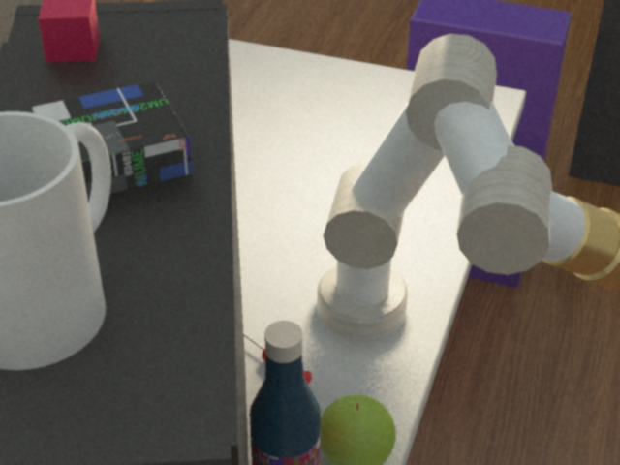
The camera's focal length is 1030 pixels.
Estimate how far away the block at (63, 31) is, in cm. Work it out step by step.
Real size ≈ 4.2 cm
Edges: (41, 31), (98, 31)
Size in pixels = 98 - 41 = 57 px
Depth = focal length × real size / size in pixels = 1030 × 4.2 / 57 = 75.9 cm
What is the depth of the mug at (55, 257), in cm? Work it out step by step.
Real size ≈ 12.2 cm
Edges: (55, 120), (55, 361)
Size in pixels = 361 - 120 = 241 px
Depth = focal length × real size / size in pixels = 1030 × 12.2 / 241 = 52.1 cm
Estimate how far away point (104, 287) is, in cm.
56.9
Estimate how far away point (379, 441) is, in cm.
94.4
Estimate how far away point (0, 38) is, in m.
1.52
